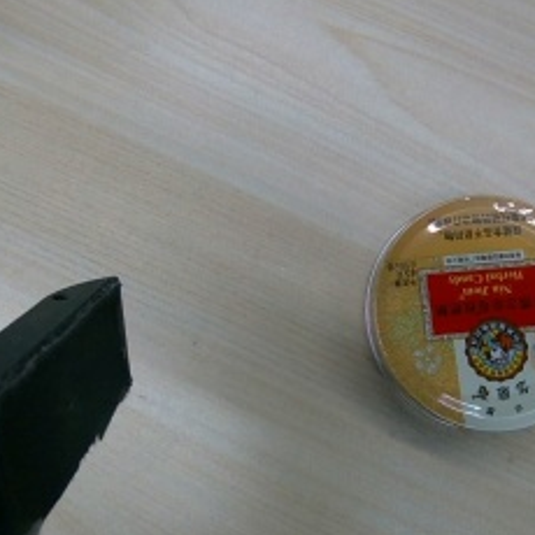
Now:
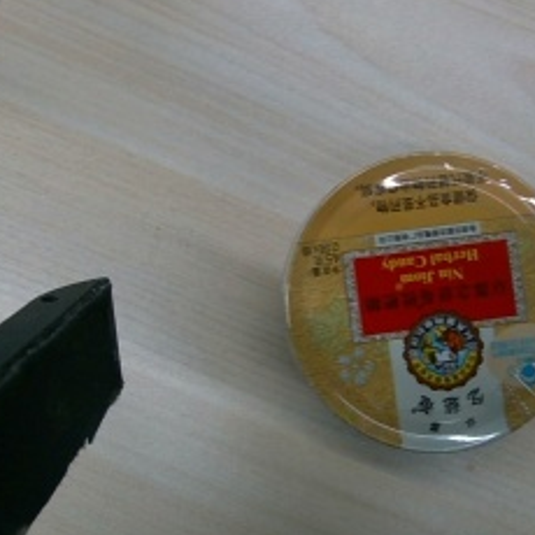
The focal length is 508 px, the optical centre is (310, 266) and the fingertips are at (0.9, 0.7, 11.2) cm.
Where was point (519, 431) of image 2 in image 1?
out of view
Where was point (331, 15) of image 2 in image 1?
[399, 90]
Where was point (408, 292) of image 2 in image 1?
[468, 302]
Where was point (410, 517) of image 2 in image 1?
[460, 501]
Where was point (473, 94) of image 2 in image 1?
[510, 155]
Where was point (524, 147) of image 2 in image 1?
out of view
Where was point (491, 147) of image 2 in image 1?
[526, 197]
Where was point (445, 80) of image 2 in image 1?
[488, 144]
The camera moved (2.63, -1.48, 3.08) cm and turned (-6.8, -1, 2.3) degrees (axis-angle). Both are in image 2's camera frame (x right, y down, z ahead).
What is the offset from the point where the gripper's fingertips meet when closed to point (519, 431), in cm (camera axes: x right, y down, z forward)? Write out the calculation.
Match in image 1: out of view, so can't triangulate
Estimated depth: about 13.8 cm
Right of the camera = (x - centre x) * depth / focal length = (519 - 310) * 13.8 / 508 = 5.7 cm
Down from the camera = (y - centre y) * depth / focal length = (431 - 266) * 13.8 / 508 = 4.5 cm
From the fingertips = (right, down, depth) - fingertips = (5.7, 4.5, 13.8) - (0.9, 0.7, 11.2) = (4.8, 3.8, 2.6) cm
Between the fingers? no
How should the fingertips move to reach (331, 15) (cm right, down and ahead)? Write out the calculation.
Match in image 1: (399, 90)
Lens distortion: small
Corrected for the turn = (399, 90) rotated by (6.8, 1, -2.3) degrees = (404, 15)
Parallax in x = 404 - 331 = 73 px
Pixels from centre = 404 - 310 = 94 px
Depth = (focal length * move right - pixels from centre * move ahead) / parallax = (508 * 2.63 - 94 * 3.08) / 73 = (1336.04 - 289.52) / 73 = 1046.52 / 73 = 14.3 cm
Right of the camera = (x - centre x) * depth / focal length = (331 - 310) * 14.3 / 508 = 0.6 cm
Down from the camera = (y - centre y) * depth / focal length = (15 - 266) * 14.3 / 508 = -7.1 cm
From the fingertips = (right, down, depth) - fingertips = (0.6, -7.1, 14.3) - (0.9, 0.7, 11.2) = (-0.3, -7.8, 3.1) cm
Between the fingers? no
